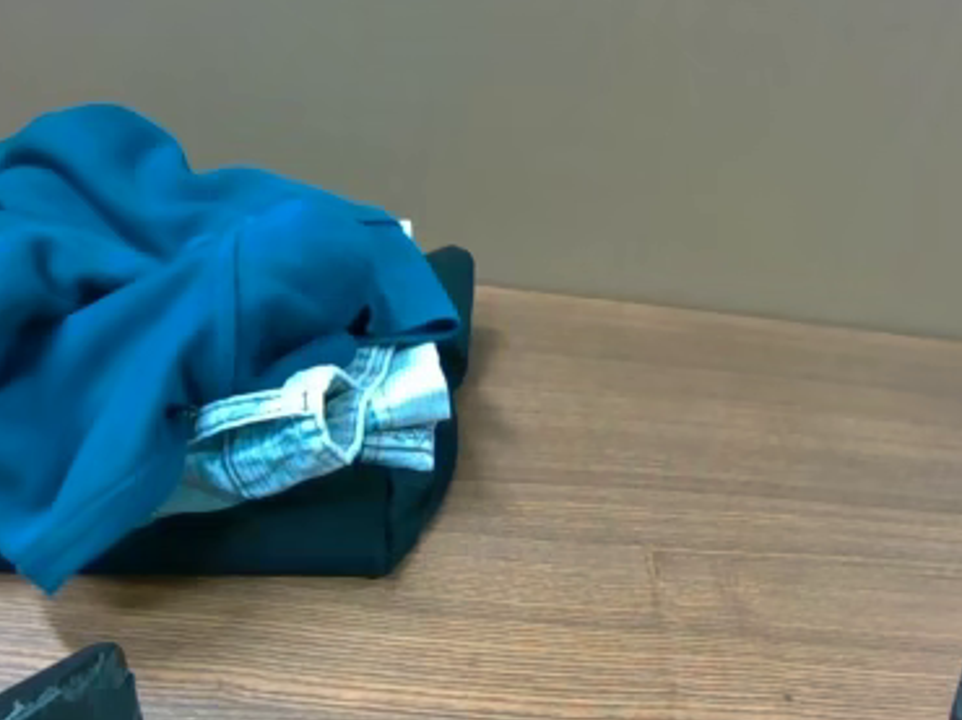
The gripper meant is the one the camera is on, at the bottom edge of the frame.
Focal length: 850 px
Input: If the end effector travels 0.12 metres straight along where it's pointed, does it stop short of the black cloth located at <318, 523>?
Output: yes
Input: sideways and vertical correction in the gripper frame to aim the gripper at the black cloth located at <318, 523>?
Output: left 3.6 inches and down 4.8 inches
